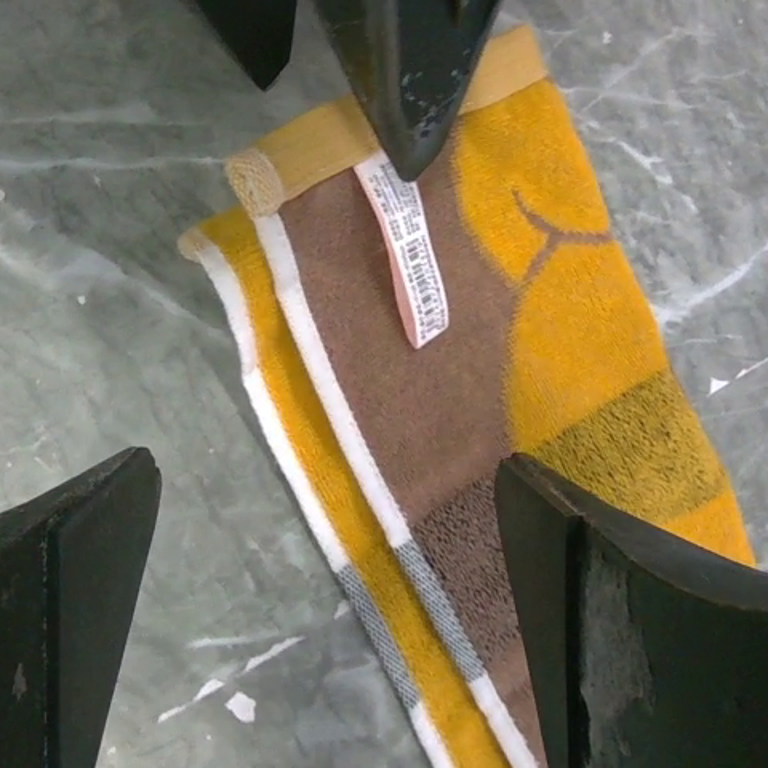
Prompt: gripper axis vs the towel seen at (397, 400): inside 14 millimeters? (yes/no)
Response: No

